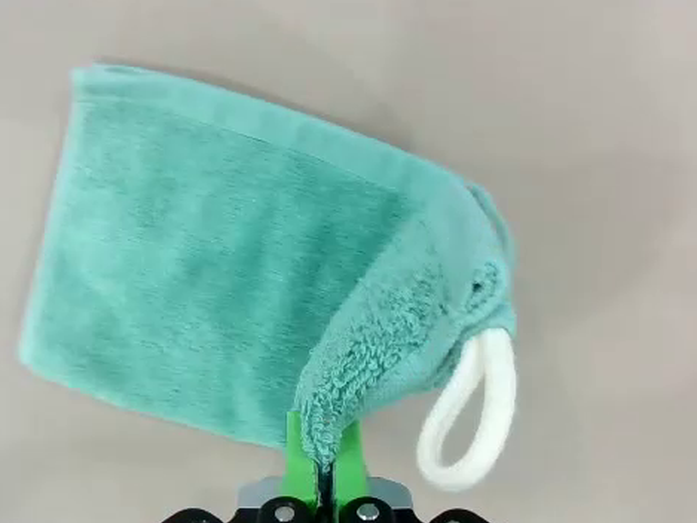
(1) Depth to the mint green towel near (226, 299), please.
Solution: About 26.9 centimetres from the camera.
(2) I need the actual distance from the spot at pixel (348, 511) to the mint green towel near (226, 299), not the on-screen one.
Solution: Approximately 18.6 centimetres.
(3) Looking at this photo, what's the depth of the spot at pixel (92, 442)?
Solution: It's roughly 28.2 centimetres from the lens.
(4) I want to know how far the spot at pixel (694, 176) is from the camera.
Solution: Roughly 29.0 centimetres from the viewpoint.
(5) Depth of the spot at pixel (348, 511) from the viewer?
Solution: The spot at pixel (348, 511) sits about 9.5 centimetres away.
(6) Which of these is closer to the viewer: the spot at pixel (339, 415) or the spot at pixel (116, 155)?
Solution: That would be the spot at pixel (339, 415).
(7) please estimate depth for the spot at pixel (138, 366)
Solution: 27.3 centimetres, roughly.
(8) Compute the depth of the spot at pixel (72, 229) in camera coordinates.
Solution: It's about 25.2 centimetres away.
